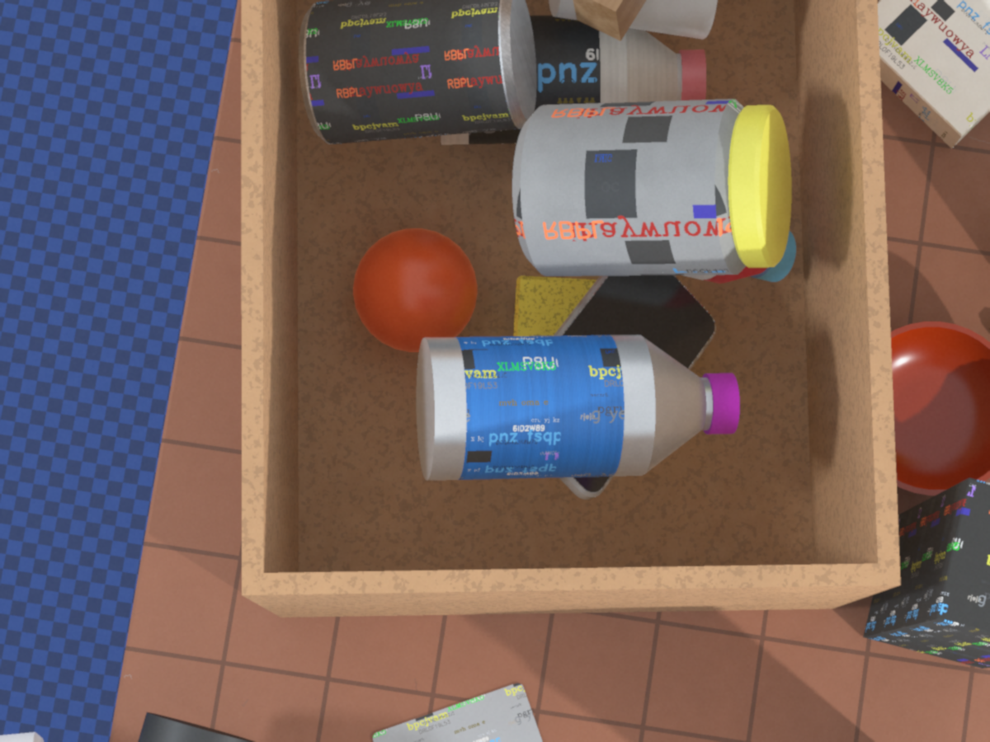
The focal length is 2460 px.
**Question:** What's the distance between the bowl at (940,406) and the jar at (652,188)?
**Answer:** 0.28m

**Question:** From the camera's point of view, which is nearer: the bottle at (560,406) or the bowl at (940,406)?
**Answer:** the bottle

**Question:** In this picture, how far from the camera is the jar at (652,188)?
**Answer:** 1.16m

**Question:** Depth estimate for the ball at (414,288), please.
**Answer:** 1.29m

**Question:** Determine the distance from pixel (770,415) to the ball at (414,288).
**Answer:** 0.21m

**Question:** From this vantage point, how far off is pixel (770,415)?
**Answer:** 1.35m

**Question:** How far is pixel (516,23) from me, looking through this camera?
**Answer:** 1.25m

